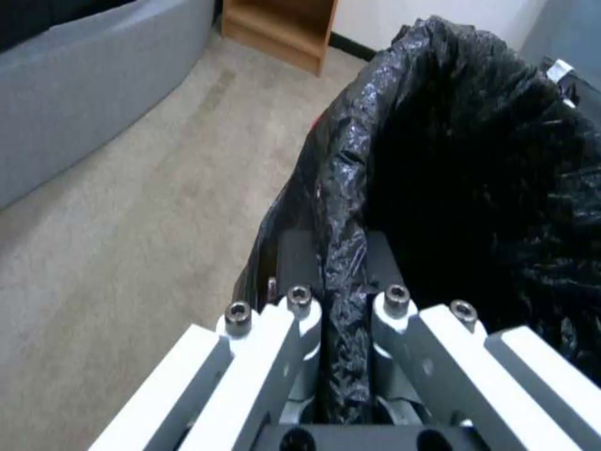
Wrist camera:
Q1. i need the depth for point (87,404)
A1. ~15 inches

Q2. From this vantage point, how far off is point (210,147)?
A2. ~30 inches

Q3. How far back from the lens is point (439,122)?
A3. ~7 inches

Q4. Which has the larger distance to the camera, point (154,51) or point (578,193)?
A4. point (154,51)

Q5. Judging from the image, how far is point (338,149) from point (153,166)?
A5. ~25 inches

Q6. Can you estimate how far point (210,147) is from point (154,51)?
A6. ~8 inches

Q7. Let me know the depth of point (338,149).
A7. ~5 inches

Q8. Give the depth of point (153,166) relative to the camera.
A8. ~26 inches

